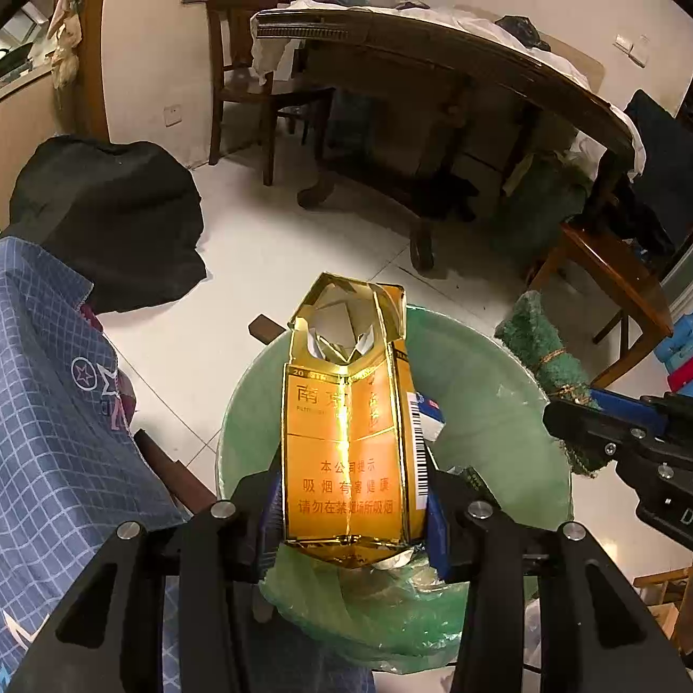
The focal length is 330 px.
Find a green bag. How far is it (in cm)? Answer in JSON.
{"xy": [399, 621], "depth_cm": 14.4}
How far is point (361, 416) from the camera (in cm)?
10.2
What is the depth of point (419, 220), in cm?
89.6
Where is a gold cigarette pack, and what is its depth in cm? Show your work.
Position in the image: (354, 458)
Opposite edges: (282, 421), (419, 418)
Apparent size = sqrt((419 - 282)^2 + (421 - 418)^2) = 137 px
True size ≈ 4.3 cm
Depth = focal length * true size / apparent size = 330 * 4.3 / 137 = 10.4 cm
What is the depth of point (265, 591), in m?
0.129
